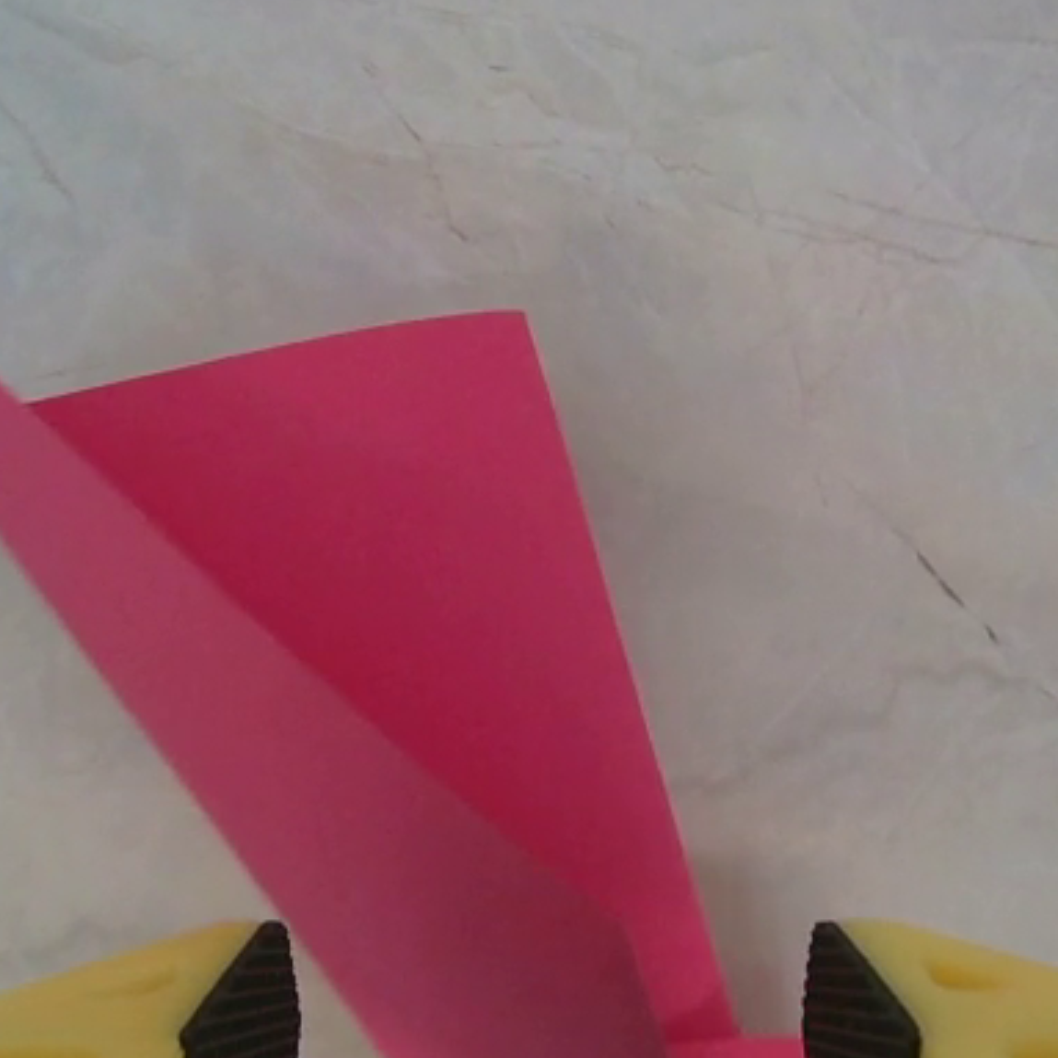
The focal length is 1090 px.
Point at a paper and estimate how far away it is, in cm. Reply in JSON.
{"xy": [319, 556], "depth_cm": 15.9}
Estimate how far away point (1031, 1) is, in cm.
18.1
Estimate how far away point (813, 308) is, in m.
0.170
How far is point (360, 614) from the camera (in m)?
0.158
